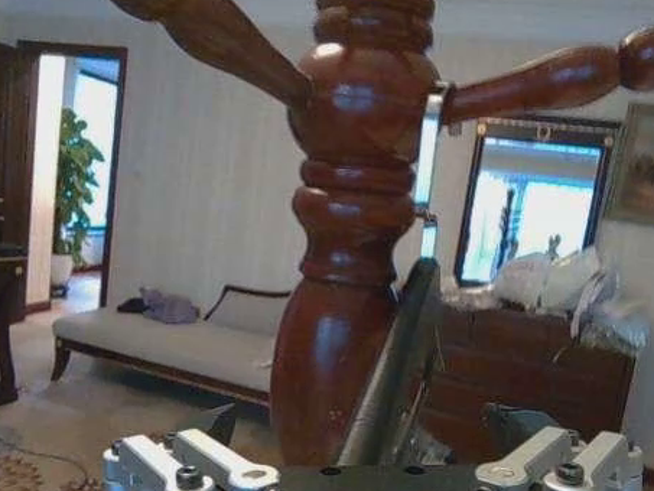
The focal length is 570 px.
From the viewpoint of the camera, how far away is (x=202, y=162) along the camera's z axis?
379.2cm

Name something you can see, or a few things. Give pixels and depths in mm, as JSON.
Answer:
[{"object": "wooden coat stand", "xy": [350, 221], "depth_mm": 313}, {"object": "thin dark bar", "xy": [393, 367], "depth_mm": 249}]

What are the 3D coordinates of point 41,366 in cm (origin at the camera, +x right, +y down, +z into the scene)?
(-178.7, 75.6, 351.5)

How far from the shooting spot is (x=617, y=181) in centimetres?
304.8

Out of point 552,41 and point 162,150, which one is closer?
point 552,41

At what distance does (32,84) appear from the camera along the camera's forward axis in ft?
13.711

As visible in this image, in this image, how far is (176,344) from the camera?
3113 millimetres

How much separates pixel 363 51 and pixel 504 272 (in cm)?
284.6

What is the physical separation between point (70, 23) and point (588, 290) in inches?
148.34

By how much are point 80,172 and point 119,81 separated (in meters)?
1.511

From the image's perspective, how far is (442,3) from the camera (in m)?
3.286

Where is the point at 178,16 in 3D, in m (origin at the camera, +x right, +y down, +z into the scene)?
(-0.059, -0.090, 0.231)

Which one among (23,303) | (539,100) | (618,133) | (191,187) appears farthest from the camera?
(23,303)

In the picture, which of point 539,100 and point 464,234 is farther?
point 464,234

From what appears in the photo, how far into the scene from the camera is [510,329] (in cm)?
275.4

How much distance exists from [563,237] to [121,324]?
8.372 feet

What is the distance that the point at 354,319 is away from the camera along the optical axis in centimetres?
31.8

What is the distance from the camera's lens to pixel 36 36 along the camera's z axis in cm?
416.5
